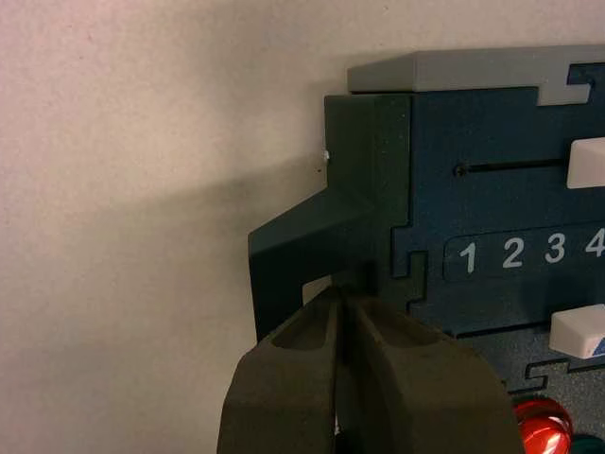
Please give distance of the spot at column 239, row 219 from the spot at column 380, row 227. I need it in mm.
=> ~91 millimetres
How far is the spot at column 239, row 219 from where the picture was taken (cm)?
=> The depth is 19.8 centimetres.
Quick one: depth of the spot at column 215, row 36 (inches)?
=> It's roughly 6.7 inches from the lens.
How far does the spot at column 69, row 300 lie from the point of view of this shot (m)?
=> 0.202 metres from the camera.
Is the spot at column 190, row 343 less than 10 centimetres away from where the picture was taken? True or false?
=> False.
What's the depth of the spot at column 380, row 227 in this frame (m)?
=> It's about 0.125 metres away.
